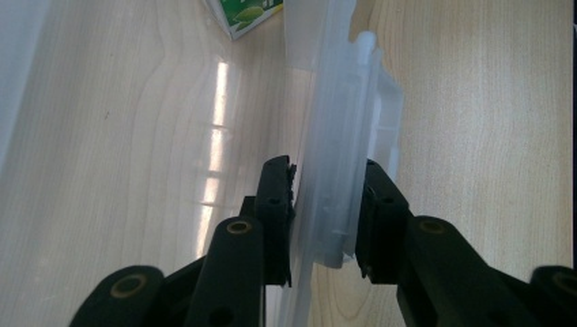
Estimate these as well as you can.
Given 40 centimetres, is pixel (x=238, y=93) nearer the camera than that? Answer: Yes.
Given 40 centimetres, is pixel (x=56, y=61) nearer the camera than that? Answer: Yes.
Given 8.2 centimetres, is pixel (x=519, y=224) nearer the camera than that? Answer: No.
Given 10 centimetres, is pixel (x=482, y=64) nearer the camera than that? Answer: No.
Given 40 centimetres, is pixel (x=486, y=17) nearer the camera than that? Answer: Yes.
